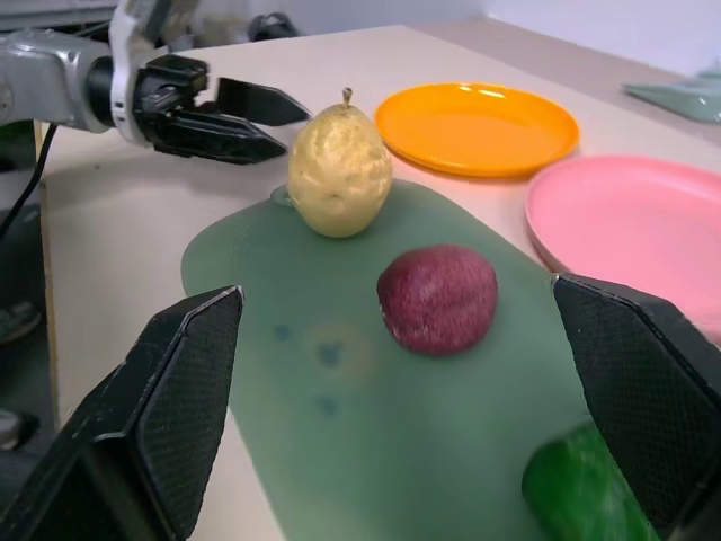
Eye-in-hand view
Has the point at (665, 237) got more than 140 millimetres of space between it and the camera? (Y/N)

Y

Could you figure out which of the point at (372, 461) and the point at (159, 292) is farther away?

The point at (159, 292)

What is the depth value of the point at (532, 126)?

Roughly 461 millimetres

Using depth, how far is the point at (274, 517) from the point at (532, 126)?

Roughly 433 millimetres

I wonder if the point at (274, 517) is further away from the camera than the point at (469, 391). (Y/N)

N

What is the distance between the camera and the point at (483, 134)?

Roughly 450 millimetres

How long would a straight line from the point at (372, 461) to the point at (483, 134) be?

Roughly 357 millimetres

